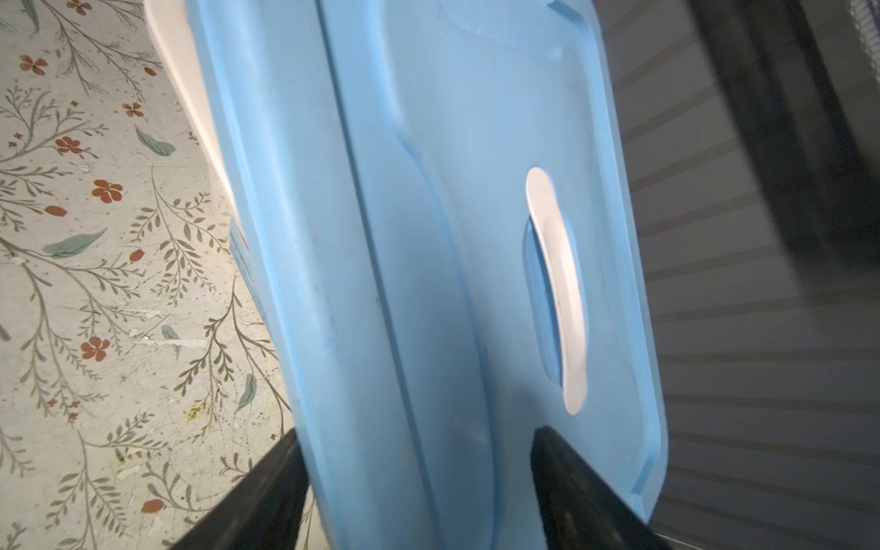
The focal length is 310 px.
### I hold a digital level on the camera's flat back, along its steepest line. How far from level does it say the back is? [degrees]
41°

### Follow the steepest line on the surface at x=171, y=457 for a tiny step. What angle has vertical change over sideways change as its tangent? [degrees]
0°

